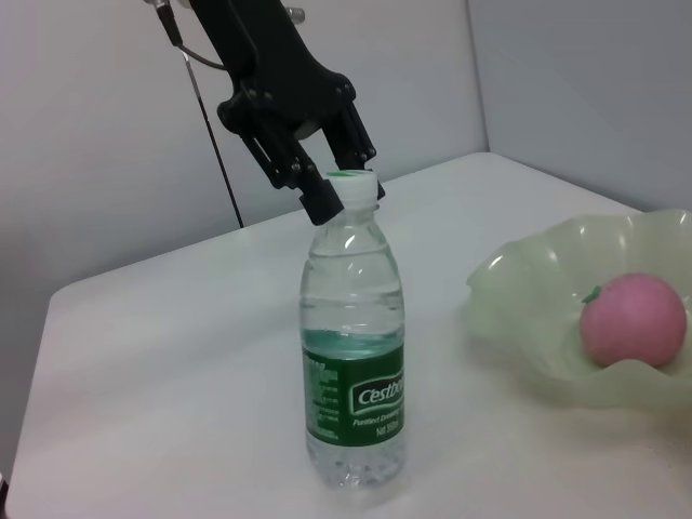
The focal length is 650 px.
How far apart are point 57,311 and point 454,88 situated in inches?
22.62

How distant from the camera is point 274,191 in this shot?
0.893 meters

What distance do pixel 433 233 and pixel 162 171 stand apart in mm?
355

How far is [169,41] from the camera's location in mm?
773

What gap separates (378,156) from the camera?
2.982 ft

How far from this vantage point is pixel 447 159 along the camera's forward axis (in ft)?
3.080

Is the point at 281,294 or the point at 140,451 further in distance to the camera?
the point at 281,294

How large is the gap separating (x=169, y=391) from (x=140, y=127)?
0.384 meters

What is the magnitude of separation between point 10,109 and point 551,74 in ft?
1.991

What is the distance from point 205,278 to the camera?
742mm

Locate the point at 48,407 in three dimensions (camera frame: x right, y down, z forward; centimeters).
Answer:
(-26.2, 12.5, 56.8)

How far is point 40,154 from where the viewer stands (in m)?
0.770

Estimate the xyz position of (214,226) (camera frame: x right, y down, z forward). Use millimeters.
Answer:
(-186, -47, 883)

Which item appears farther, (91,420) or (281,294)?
(281,294)

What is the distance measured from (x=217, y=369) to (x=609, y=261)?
0.336 m

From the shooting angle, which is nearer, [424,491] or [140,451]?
[424,491]

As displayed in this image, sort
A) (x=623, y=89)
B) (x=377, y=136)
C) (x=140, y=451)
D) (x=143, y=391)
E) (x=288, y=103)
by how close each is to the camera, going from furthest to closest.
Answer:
(x=377, y=136) > (x=623, y=89) > (x=143, y=391) > (x=140, y=451) > (x=288, y=103)

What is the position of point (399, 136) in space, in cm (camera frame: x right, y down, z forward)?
(6.4, -17.2, 90.6)

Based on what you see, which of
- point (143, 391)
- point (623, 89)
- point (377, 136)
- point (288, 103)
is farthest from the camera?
point (377, 136)

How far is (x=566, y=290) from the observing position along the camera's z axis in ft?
1.723

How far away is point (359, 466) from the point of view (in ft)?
1.225

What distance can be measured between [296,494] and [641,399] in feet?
0.708

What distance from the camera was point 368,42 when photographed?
2.755 ft
